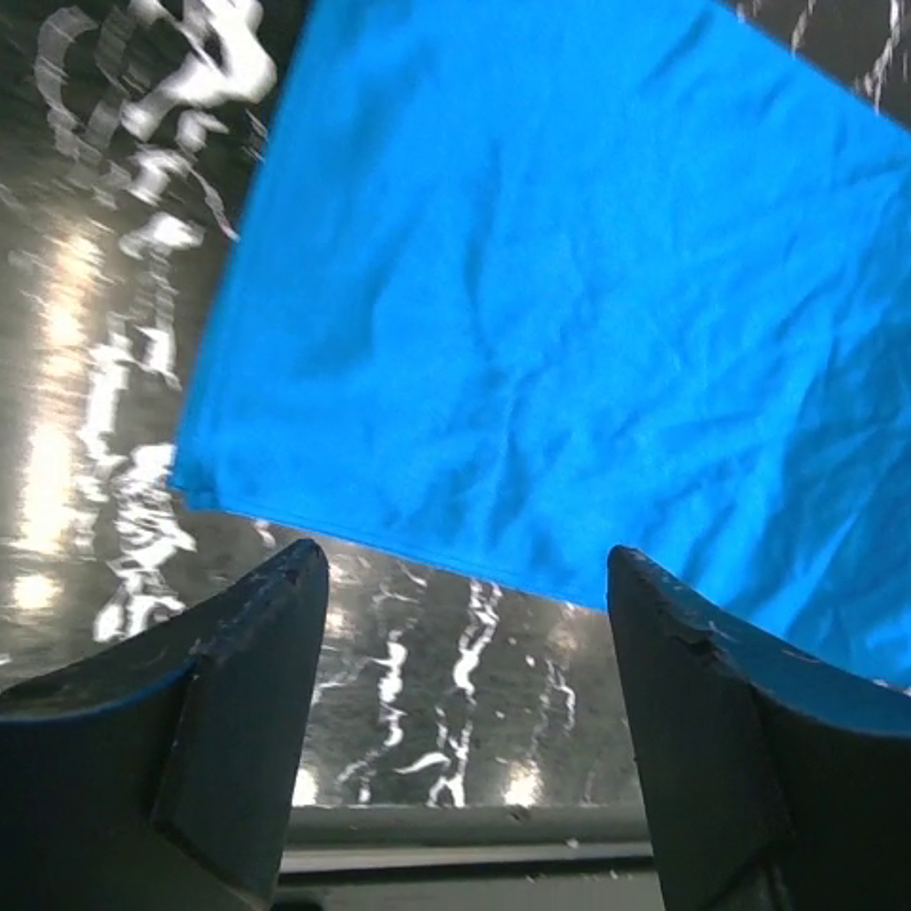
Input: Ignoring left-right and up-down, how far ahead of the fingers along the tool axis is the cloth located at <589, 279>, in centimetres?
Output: 16.1
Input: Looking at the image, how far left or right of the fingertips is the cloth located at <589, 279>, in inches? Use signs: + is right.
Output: 1.7
